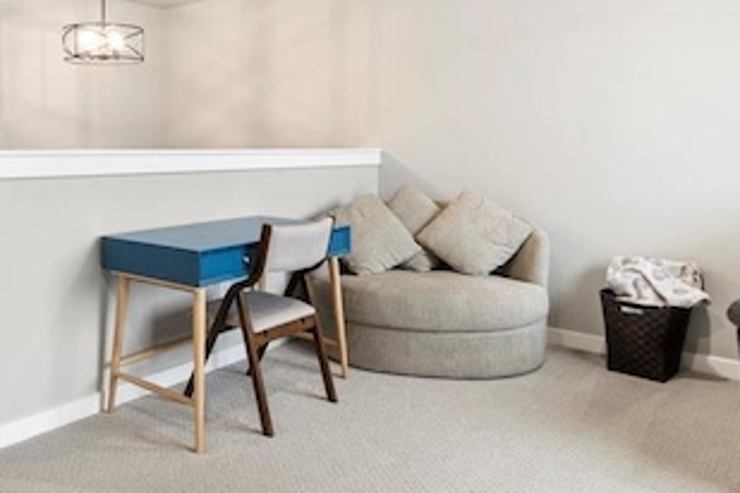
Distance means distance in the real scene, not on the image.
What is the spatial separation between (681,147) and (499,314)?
1.33 meters

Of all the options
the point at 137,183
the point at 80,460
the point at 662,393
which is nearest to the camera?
the point at 80,460

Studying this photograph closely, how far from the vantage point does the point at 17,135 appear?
4.73 m

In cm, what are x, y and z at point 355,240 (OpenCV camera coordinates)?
(-11, -5, 402)

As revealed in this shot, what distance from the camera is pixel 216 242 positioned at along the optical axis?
2.68 m

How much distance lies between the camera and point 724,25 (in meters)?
3.72

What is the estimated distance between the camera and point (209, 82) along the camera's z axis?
5.58m

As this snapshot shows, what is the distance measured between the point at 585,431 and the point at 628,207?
146 cm

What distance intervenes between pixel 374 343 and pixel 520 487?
1.23 m

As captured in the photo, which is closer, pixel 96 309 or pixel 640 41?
pixel 96 309

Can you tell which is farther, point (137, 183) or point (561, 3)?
point (561, 3)

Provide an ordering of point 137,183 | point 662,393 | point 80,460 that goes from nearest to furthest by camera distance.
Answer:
point 80,460, point 137,183, point 662,393

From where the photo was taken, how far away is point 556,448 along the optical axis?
9.67 ft

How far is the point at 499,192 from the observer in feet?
14.5

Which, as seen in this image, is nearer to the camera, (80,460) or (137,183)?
(80,460)

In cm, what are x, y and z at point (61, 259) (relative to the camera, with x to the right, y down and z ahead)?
(-125, 6, 261)

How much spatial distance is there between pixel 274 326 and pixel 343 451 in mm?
537

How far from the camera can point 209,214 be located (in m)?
3.35

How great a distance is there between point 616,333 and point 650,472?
117 centimetres

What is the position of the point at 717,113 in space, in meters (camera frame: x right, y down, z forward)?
(1.71, -0.71, 3.80)

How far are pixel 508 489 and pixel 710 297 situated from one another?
190 cm

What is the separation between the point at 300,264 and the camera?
9.58 ft

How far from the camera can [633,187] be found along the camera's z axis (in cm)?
406
